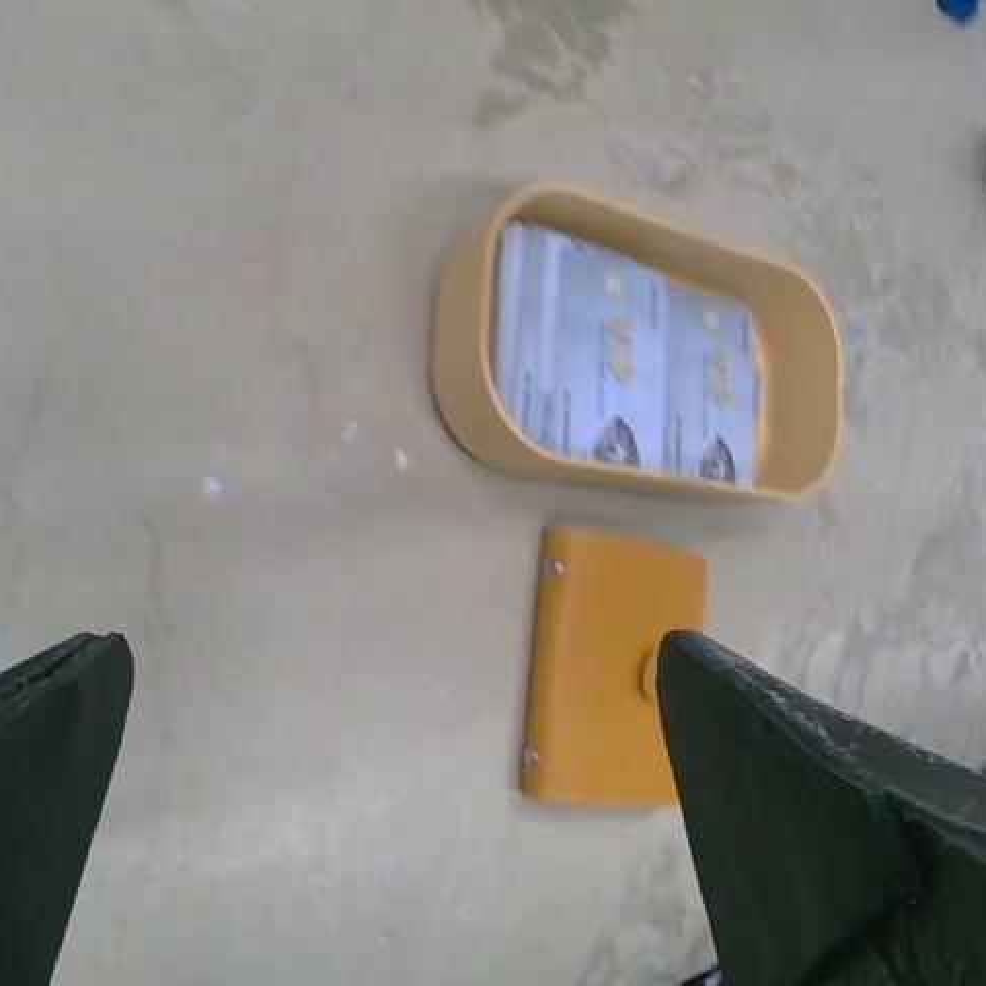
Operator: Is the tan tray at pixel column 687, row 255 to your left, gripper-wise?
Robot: no
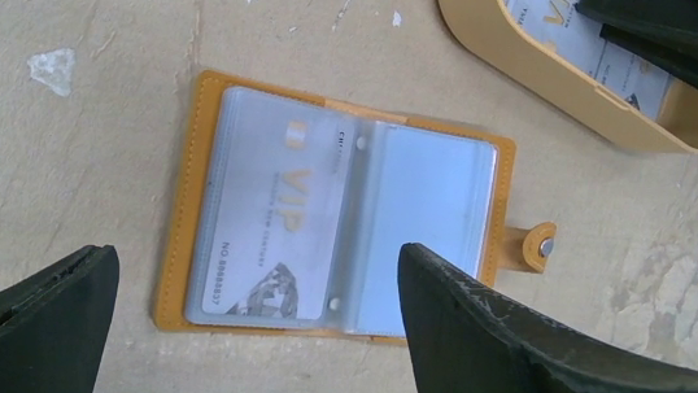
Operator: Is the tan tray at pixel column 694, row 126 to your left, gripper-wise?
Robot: no
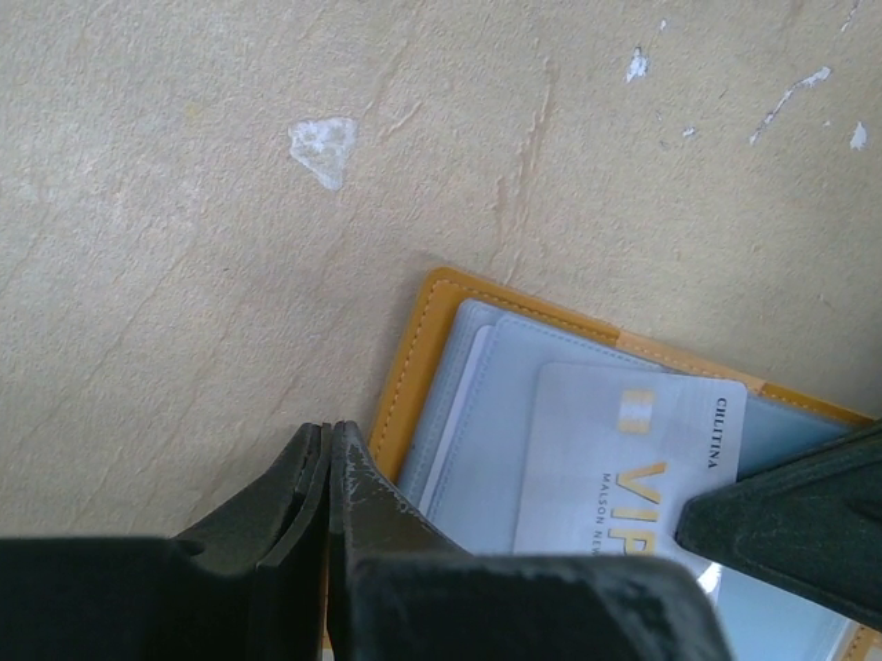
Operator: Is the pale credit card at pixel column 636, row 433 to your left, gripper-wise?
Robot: no
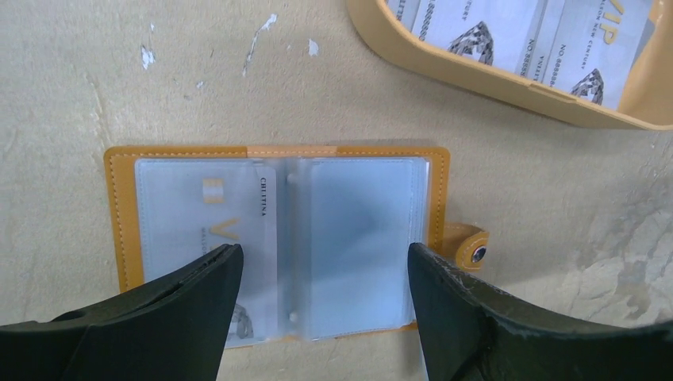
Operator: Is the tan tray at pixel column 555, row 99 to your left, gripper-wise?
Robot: no
